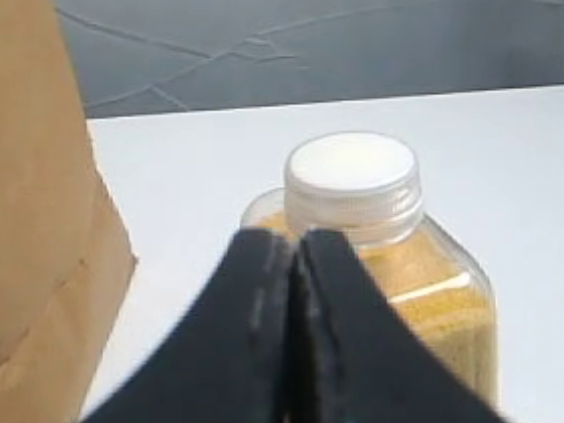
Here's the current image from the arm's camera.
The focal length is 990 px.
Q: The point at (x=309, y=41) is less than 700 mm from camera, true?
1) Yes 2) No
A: 2)
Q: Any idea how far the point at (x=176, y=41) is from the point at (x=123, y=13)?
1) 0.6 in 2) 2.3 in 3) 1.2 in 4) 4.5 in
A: 2)
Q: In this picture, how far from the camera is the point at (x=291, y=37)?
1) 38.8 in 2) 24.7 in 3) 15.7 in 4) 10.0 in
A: 1)
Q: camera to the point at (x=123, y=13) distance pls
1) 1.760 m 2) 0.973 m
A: 2)
